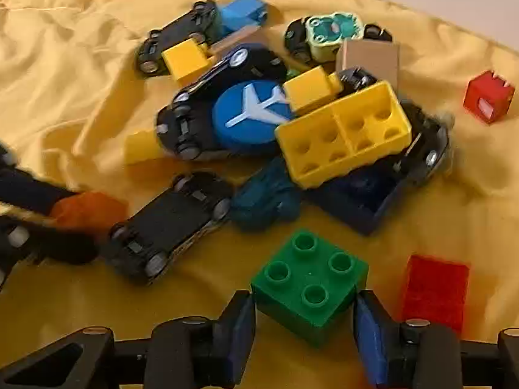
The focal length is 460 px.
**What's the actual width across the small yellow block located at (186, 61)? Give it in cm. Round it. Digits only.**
2

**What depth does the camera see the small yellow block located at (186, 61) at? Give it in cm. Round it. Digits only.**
23

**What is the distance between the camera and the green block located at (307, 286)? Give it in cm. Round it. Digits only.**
15

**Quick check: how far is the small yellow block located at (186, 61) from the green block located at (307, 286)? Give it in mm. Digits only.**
149

